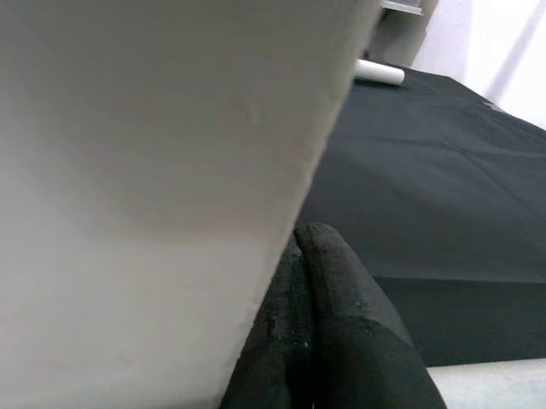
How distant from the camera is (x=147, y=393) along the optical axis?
2.54 inches

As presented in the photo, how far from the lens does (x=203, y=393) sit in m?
0.06

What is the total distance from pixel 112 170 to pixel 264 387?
4.2 cm

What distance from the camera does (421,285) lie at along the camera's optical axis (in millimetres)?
241

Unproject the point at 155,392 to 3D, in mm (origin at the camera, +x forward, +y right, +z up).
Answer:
(64, -22, -36)

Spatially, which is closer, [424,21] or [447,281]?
[447,281]

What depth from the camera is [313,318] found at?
2.49 inches

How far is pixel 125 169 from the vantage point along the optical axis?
51mm

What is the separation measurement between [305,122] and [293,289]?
0.03 metres

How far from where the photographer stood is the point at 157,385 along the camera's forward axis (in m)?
0.06

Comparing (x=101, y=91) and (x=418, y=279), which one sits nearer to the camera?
(x=101, y=91)

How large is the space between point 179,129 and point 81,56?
1.5cm

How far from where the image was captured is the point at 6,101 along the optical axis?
4.3 centimetres

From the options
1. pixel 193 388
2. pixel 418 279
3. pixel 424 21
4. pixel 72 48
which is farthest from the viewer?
pixel 424 21

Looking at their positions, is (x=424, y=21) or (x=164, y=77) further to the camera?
(x=424, y=21)

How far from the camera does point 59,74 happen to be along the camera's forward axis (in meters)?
0.04

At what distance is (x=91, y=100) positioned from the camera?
45mm

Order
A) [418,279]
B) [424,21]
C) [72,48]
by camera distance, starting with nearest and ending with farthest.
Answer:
[72,48] → [418,279] → [424,21]

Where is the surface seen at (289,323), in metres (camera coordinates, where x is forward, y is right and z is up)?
(0.061, 0.002, -0.021)

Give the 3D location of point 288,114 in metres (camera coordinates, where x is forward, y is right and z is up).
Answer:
(0.054, 0.002, 0.014)

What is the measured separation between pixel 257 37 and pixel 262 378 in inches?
2.07

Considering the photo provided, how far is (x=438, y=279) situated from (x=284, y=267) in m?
0.22
